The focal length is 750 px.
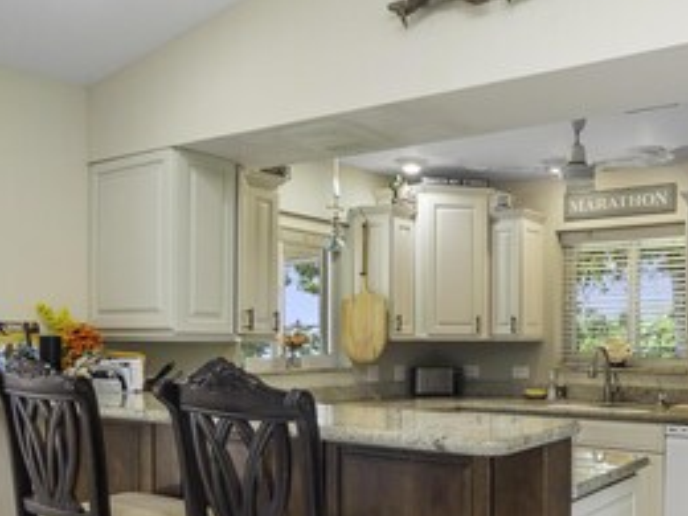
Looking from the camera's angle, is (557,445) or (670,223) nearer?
(557,445)

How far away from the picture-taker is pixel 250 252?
12.4ft

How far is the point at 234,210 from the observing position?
360 centimetres

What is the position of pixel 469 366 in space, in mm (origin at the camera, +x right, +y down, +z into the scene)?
(985, 848, 5675)

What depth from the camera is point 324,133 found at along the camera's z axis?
9.80 feet

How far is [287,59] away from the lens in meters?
2.91

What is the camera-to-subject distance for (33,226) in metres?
3.54

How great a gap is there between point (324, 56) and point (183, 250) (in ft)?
3.59

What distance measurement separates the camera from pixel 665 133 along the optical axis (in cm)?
409

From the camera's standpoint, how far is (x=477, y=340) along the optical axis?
509 cm

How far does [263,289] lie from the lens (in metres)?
3.84

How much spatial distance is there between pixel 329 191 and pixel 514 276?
4.49 feet

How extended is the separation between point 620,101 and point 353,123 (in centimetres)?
94

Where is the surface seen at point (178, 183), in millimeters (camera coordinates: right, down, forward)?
(-663, -288, 3359)

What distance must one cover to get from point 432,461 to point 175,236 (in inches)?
69.2

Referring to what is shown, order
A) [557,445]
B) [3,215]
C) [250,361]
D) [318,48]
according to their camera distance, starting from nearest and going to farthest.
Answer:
[557,445]
[318,48]
[3,215]
[250,361]

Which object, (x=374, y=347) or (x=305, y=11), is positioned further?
(x=374, y=347)

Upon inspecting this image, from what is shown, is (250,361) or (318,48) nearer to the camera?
(318,48)

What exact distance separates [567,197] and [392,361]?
5.78 ft

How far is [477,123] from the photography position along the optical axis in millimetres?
2748

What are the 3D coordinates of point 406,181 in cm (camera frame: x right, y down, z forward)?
(47, -52, 545)

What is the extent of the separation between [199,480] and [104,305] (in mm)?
1855

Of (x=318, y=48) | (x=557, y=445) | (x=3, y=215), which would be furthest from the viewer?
(x=3, y=215)
